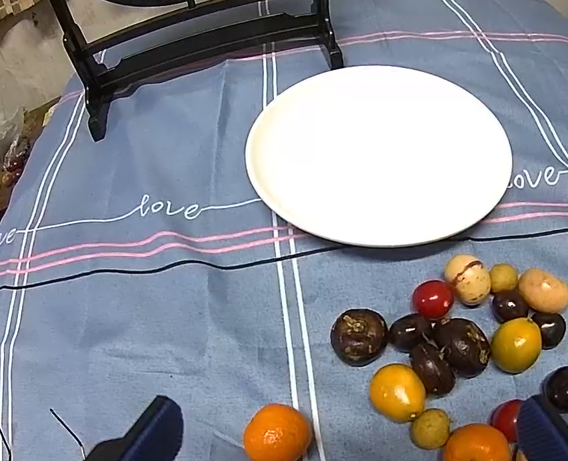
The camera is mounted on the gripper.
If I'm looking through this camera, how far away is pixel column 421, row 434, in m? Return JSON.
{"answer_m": 0.235}
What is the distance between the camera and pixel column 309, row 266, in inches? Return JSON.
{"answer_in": 13.7}
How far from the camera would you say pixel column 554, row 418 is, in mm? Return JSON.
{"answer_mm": 77}
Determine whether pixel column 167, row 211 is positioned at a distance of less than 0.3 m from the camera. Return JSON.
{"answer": false}
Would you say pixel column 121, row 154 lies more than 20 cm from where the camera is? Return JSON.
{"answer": true}
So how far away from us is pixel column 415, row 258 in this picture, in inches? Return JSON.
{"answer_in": 13.2}
